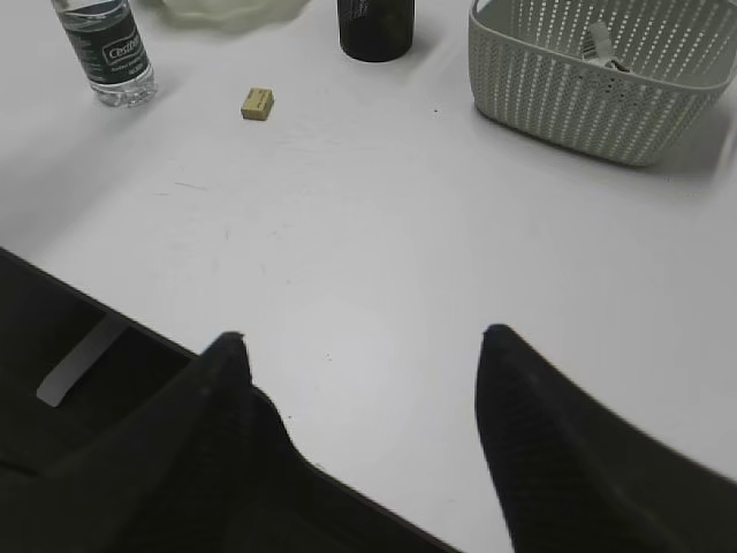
Relative to the camera, the surface at (70, 63) sits at a depth of 58.4 centimeters.
The estimated depth of the surface at (685, 23) from the camera is 49.3 centimeters.
The surface at (278, 328) has a depth from the camera of 38.4 centimeters.
From the lens, the surface at (4, 139) is about 51.6 centimeters away.
Looking at the surface at (625, 523) and the surface at (7, 51), the one further back is the surface at (7, 51).
The estimated depth of the surface at (579, 519) from the camera is 7.2 centimeters.
